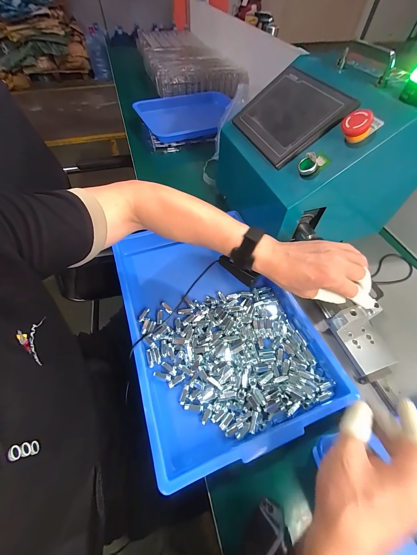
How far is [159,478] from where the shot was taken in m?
0.277

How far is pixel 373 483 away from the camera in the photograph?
0.207 metres

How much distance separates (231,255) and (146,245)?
245 millimetres

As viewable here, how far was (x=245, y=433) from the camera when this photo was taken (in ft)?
1.088

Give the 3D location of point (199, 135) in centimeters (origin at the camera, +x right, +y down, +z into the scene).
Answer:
(-3.0, -47.9, 77.4)

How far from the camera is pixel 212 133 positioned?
0.787 m

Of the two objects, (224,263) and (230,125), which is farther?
(230,125)

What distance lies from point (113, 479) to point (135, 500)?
0.168 feet

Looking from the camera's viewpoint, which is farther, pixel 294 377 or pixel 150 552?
pixel 150 552

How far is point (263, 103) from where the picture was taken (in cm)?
46.5

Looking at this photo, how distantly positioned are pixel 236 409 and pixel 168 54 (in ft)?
4.868

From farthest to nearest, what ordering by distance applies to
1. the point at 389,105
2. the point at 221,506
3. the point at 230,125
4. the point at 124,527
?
the point at 230,125, the point at 124,527, the point at 389,105, the point at 221,506

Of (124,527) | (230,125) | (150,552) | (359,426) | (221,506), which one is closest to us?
(359,426)

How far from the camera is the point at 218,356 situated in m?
0.376

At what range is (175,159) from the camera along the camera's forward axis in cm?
78.8

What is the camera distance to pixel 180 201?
0.343 metres

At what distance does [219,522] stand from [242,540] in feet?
0.106

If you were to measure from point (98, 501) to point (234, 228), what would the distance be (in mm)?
459

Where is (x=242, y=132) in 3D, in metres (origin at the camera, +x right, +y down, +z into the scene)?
(0.070, -0.307, 0.486)

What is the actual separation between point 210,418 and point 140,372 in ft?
0.397

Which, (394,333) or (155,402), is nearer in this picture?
(155,402)

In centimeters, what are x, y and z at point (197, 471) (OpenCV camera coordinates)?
(-1.3, 23.1, 28.2)

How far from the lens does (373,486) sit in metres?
0.206
